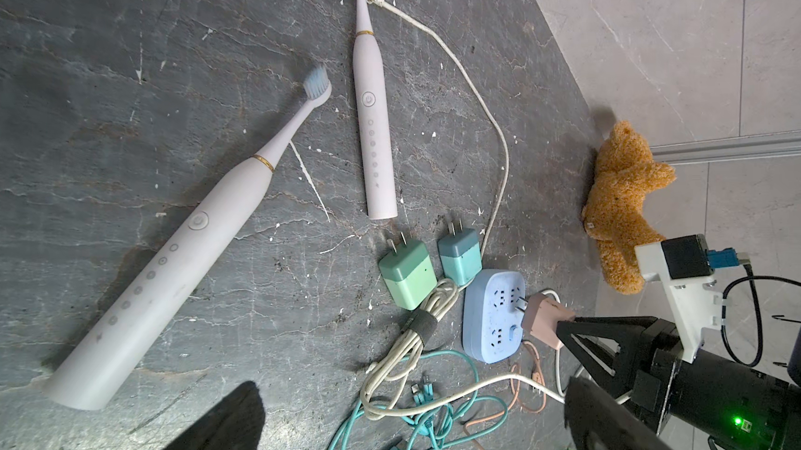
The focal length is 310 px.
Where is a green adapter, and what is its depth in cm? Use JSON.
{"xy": [406, 267], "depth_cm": 26.3}
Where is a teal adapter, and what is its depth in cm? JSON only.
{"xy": [459, 246], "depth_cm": 31.3}
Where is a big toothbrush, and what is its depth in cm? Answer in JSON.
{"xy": [90, 375], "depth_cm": 13.8}
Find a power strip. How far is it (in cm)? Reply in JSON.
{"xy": [493, 317], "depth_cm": 35.3}
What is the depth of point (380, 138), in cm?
24.8
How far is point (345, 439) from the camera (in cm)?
24.4
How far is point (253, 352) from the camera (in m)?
0.206
